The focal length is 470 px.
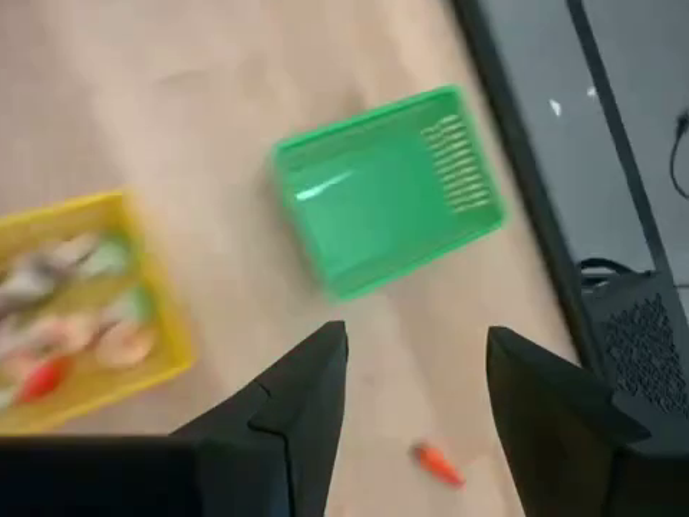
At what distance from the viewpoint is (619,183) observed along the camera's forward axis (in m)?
1.559

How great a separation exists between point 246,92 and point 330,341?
30.1cm

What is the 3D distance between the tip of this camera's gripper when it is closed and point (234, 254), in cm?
25.8

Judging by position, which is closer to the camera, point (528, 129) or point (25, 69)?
point (25, 69)

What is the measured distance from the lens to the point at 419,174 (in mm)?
387

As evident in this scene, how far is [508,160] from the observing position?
0.417 metres

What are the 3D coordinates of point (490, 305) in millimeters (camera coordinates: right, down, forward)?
(130, 42, 408)

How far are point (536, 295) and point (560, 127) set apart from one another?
128.1 cm

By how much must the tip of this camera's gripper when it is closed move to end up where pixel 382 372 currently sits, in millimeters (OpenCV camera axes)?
(13, 73, 268)

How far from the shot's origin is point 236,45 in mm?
350

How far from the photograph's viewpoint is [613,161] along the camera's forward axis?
155.6 cm

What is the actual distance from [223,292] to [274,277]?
3.8cm

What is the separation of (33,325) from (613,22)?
191.1 centimetres

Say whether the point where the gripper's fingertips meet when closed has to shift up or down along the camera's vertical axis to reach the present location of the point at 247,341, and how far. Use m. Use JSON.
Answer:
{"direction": "down", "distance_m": 0.041}

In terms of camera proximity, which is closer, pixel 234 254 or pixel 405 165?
pixel 234 254

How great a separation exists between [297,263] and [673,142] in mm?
1854

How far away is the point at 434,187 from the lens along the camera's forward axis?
1.281ft

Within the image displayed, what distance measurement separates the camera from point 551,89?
1.485 metres

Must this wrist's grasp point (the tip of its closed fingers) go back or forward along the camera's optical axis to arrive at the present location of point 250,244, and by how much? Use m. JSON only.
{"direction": "forward", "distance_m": 0.241}

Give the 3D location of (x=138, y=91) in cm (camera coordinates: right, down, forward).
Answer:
(-14.1, -11.5, 33.0)

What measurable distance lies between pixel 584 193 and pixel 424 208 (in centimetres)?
135.7

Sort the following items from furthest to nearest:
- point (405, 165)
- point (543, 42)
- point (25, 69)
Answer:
point (543, 42) → point (405, 165) → point (25, 69)

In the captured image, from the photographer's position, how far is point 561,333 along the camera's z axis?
430 mm

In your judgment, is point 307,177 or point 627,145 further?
point 627,145

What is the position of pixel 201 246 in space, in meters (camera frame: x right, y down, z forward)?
(-0.101, -0.009, 0.339)

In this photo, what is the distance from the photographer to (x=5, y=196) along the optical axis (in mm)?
306

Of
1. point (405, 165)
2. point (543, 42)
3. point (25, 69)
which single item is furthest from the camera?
point (543, 42)
